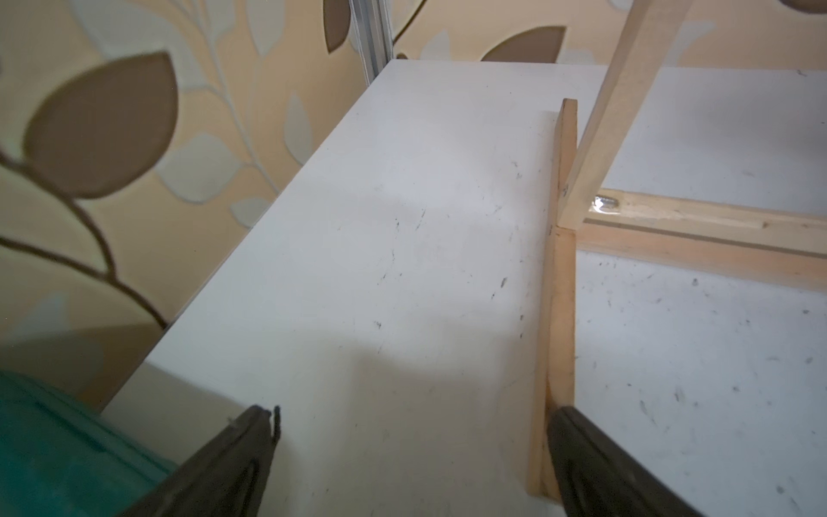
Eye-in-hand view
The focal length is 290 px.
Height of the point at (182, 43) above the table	10.6 centimetres
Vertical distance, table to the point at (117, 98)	9.8 centimetres
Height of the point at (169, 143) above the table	6.4 centimetres
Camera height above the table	16.2 centimetres
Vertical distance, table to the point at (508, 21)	2.9 centimetres
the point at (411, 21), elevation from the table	3.0 centimetres
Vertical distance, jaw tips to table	5.6 centimetres
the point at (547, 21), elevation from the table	2.9 centimetres
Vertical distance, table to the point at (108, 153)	7.9 centimetres
